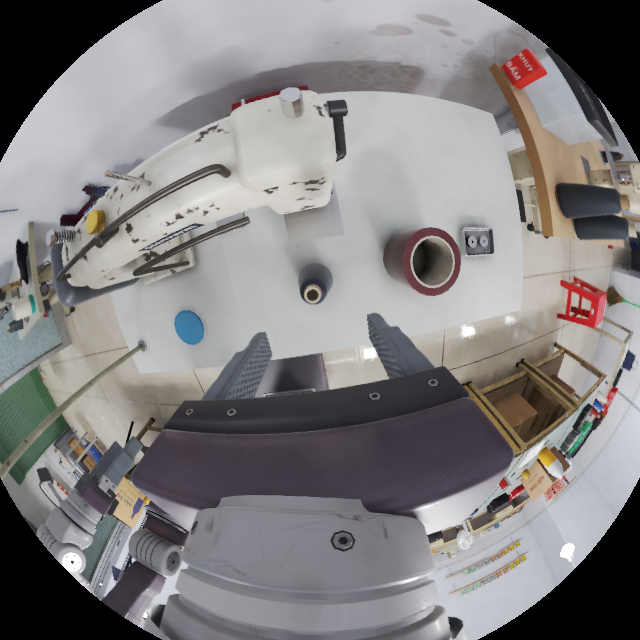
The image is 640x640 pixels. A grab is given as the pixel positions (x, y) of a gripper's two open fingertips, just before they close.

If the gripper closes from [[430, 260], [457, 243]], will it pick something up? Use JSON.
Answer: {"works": true}

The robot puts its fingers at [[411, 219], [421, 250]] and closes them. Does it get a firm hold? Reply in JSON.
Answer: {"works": true}

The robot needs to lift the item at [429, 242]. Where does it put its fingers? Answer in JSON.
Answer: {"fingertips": [[399, 288], [413, 266]]}

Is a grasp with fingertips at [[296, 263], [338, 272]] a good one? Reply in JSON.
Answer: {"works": false, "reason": "misses"}

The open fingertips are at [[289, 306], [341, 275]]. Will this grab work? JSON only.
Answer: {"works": true}

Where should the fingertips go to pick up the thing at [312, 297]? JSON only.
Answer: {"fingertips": [[293, 282], [335, 288]]}

